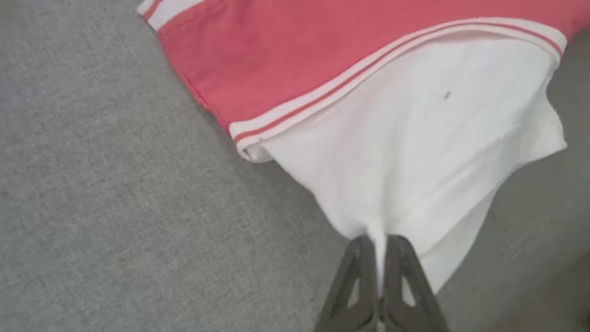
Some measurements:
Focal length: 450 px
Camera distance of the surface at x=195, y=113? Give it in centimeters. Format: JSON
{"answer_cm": 21.4}

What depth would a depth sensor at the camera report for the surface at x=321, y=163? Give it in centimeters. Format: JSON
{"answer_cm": 15.6}

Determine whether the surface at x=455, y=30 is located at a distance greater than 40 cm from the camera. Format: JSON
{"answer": false}

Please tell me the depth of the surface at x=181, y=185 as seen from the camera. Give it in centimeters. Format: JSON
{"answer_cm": 20.1}

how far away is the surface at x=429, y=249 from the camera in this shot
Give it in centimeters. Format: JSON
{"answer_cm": 11.2}

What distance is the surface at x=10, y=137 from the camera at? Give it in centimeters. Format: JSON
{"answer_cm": 20.0}

